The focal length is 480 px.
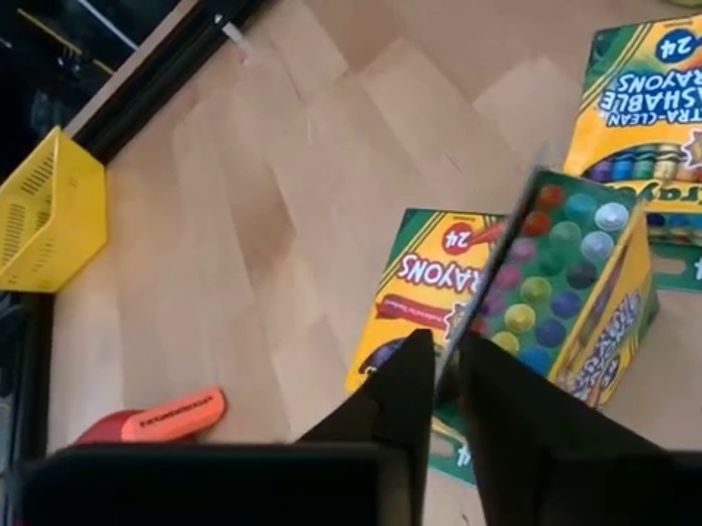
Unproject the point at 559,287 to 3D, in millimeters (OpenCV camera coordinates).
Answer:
(50, 6, 109)

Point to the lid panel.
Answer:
[476,304]

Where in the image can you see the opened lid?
(490,263)

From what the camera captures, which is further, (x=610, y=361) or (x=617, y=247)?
(x=610, y=361)

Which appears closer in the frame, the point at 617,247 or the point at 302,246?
the point at 617,247

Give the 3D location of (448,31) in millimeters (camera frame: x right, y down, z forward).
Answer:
(66, -157, 315)

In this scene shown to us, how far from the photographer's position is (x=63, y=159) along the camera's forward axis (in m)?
0.503

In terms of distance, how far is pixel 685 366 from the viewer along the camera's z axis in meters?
0.166

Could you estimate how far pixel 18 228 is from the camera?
537mm

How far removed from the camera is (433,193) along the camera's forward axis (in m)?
0.269

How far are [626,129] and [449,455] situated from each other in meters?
0.162

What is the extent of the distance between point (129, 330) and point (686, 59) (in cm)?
41.6

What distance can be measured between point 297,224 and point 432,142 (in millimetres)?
108

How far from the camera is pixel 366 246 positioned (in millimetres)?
286

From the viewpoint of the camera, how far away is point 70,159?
0.513 m

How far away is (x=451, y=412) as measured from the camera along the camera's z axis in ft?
0.340

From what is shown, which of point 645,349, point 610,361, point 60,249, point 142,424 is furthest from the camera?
point 60,249

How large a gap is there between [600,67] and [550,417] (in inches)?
7.98

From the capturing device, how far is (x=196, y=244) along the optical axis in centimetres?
39.7
